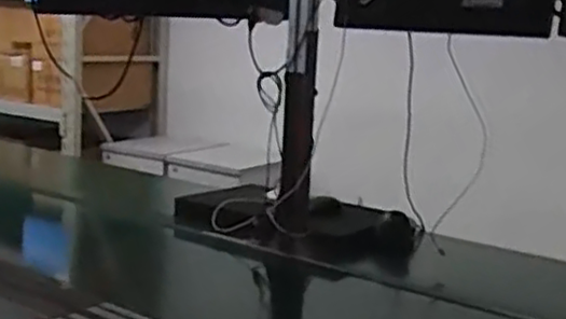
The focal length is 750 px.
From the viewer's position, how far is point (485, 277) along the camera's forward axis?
1393mm

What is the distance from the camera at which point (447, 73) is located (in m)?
1.40

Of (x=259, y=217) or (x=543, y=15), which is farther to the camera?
(x=259, y=217)

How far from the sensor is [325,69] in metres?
1.40

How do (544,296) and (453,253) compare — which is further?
(453,253)

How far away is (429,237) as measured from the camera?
1.54 metres

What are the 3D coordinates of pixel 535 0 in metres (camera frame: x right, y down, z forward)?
(0.388, -0.246, 1.184)

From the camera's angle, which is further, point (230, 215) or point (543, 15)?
point (230, 215)

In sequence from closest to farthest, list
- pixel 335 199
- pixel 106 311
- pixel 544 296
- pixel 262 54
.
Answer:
1. pixel 106 311
2. pixel 544 296
3. pixel 262 54
4. pixel 335 199

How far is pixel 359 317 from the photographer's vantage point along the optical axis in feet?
4.43

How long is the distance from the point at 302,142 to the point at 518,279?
1.504ft

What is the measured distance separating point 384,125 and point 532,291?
0.42m

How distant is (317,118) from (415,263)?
34.9 centimetres

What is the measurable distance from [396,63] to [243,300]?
1.871 ft

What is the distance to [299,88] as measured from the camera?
4.636 feet

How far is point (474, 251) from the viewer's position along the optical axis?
1457mm

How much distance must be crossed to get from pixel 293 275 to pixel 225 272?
8.22 inches

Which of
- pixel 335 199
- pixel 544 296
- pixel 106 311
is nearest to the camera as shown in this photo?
pixel 106 311

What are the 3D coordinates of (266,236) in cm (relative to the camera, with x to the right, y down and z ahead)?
(-3.2, 14.9, 145.0)

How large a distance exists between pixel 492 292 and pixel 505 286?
0.088 ft

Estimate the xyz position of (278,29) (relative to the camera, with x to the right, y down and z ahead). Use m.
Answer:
(-0.009, -0.248, 1.431)

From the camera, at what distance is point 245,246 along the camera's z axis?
1.49 meters

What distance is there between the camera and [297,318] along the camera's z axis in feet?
4.68
